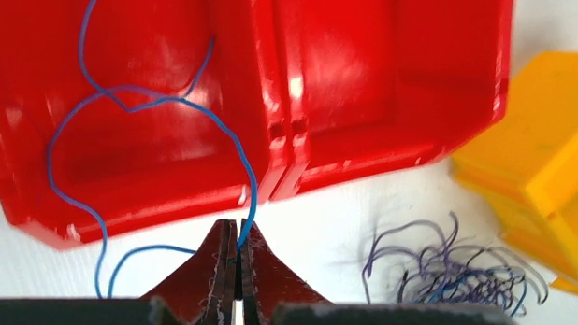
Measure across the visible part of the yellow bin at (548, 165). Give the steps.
Actual span ≈ 15.8 cm
Edge pixels: (543, 54), (543, 264)
Apparent span = 264 - 54 = 210 px
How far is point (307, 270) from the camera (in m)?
0.30
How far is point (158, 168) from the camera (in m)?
0.24
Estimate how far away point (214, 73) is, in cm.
23.6
